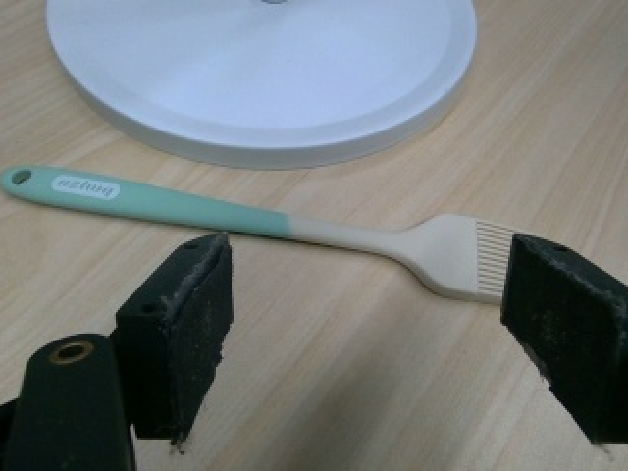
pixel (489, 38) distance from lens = 22.8 centimetres
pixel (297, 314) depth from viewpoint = 14.5 centimetres
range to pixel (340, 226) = 15.7 centimetres
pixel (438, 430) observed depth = 12.9 centimetres
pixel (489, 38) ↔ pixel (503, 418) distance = 19.5 centimetres
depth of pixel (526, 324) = 8.9 centimetres
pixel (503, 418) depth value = 13.1 centimetres
